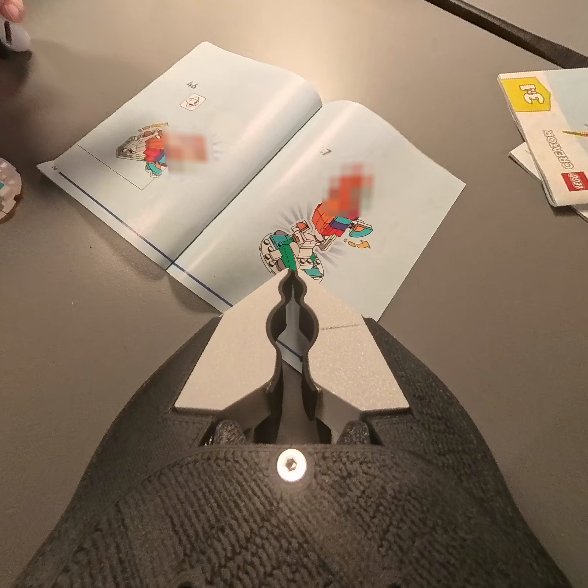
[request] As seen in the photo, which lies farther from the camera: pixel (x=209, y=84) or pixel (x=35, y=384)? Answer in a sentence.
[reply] Pixel (x=209, y=84) is further away.
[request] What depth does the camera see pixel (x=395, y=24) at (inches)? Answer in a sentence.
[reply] The camera is 8.8in from pixel (x=395, y=24).
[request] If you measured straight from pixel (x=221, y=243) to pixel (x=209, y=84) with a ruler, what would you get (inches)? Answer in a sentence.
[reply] It's about 5.6in.
